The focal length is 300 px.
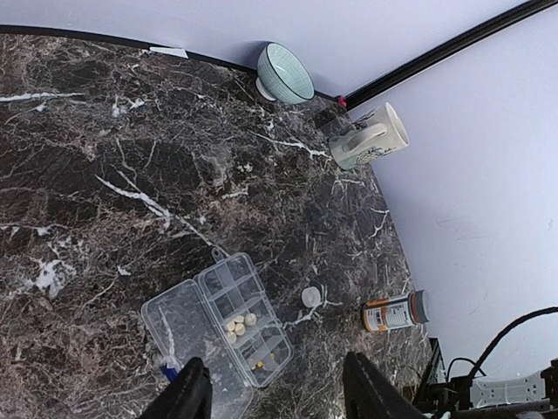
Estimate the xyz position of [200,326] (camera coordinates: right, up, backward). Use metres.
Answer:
(-0.064, -0.104, -0.253)

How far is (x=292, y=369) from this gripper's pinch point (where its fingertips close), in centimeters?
25.6

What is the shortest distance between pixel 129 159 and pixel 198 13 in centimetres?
22.2

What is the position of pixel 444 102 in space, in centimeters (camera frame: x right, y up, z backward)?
(44.5, 27.8, -65.0)

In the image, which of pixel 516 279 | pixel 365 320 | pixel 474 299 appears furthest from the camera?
pixel 474 299

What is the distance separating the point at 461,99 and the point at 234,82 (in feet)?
1.903

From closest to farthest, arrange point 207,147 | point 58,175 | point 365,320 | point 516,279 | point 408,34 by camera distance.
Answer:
point 58,175 < point 207,147 < point 365,320 < point 408,34 < point 516,279

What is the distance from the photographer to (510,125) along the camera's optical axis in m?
0.549

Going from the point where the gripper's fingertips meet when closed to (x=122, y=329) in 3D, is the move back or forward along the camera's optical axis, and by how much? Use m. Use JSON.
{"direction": "forward", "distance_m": 0.109}

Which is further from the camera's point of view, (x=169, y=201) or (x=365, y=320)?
(x=365, y=320)

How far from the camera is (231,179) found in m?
0.347

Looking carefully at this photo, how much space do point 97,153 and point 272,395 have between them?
11.66 inches

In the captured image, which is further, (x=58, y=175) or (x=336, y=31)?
(x=336, y=31)

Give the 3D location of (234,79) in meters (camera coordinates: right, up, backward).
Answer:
(-0.056, 0.196, -0.418)

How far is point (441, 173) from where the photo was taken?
68.3cm

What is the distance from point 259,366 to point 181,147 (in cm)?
24.2

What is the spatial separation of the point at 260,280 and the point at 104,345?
16.7 centimetres

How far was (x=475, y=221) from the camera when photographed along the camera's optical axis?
2.093ft

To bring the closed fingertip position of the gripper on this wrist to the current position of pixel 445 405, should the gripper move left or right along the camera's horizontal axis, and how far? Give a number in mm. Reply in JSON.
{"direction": "right", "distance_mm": 166}

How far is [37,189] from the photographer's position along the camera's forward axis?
18.3 centimetres

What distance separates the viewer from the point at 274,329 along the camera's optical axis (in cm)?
30.9

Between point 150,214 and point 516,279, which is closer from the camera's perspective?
point 150,214

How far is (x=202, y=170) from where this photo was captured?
0.318m

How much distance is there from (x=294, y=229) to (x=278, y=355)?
0.552ft

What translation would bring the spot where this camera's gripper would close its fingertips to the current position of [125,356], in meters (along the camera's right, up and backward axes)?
(-0.115, -0.059, -0.102)

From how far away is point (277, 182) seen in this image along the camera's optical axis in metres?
0.410

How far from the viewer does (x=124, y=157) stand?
25.2 centimetres
